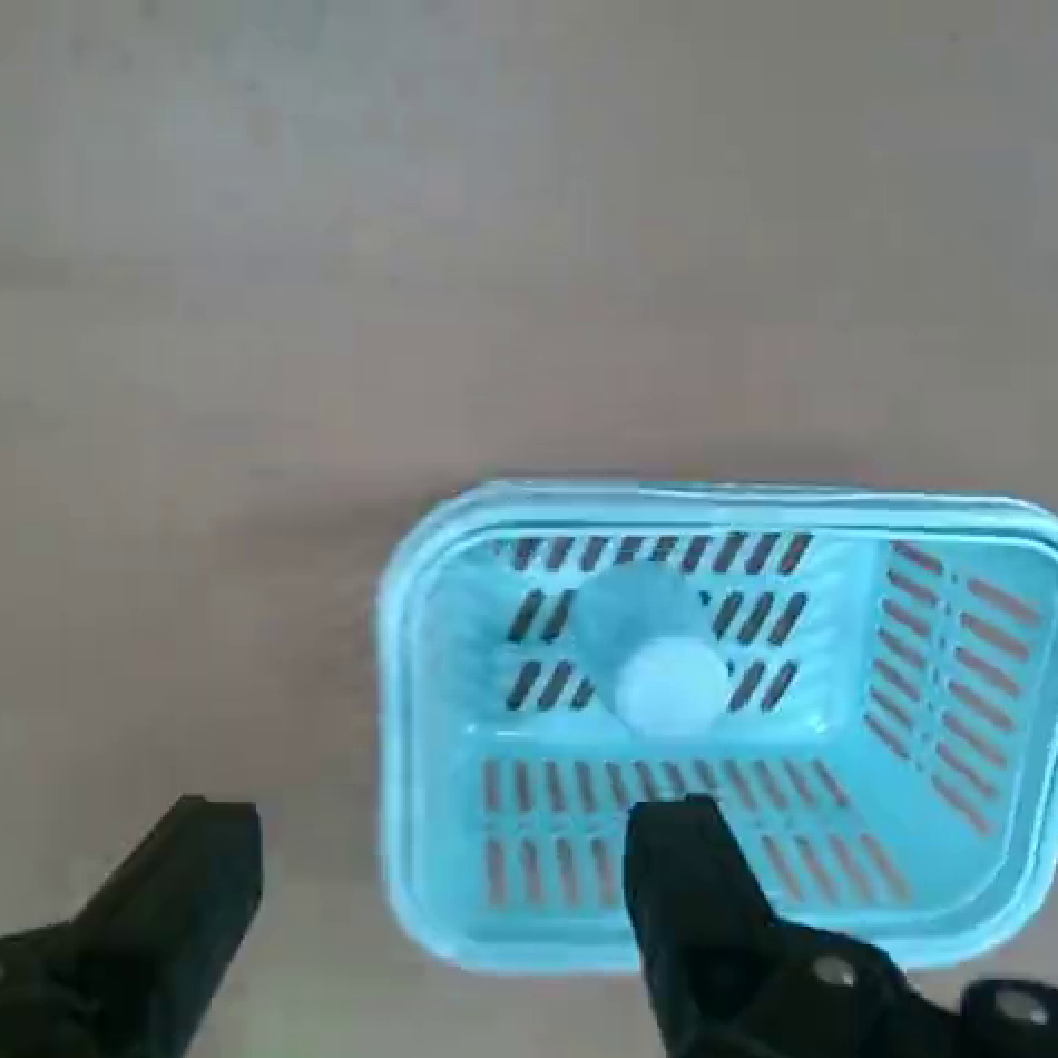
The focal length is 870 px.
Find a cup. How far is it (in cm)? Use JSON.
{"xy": [658, 662], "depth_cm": 38.8}
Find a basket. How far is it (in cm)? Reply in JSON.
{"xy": [965, 667], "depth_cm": 39.5}
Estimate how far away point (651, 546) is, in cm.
46.5
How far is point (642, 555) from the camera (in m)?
0.47
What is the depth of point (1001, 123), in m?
0.42
